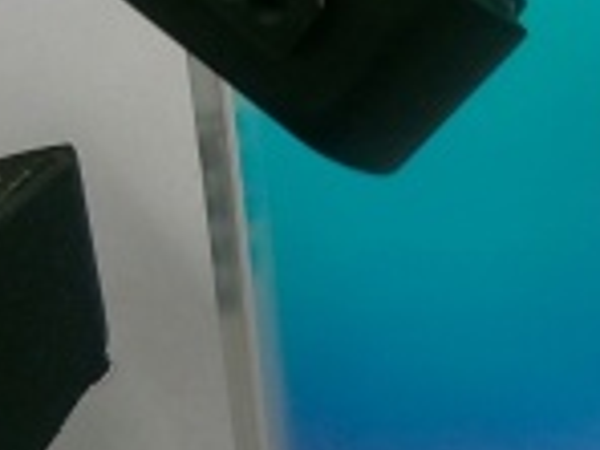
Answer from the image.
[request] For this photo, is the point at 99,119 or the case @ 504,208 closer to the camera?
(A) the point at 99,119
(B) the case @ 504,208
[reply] (B)
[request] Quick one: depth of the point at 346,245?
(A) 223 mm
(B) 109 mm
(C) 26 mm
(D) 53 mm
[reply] (B)
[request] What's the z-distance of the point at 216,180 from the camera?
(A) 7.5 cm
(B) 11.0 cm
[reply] (B)
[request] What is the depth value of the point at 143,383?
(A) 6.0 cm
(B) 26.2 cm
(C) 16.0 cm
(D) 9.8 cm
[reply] (B)
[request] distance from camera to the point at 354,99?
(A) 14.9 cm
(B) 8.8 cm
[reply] (B)
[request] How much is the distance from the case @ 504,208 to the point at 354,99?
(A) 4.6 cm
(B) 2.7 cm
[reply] (B)
